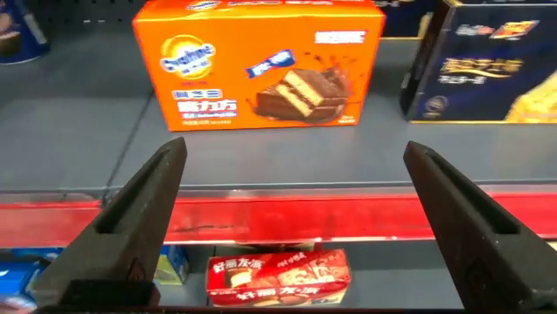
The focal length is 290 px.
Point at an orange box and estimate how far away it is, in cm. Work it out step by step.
Location: (260, 60)
Opposite edges: (146, 66), (372, 66)
Size in pixels = 372 - 146 = 226 px
Physical size: about 17.2 cm
Distance = focal length * physical size / size in pixels = 290 * 17.2 / 226 = 22.1 cm
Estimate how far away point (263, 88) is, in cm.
23.3
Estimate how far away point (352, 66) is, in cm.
22.2
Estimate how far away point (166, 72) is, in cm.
21.8
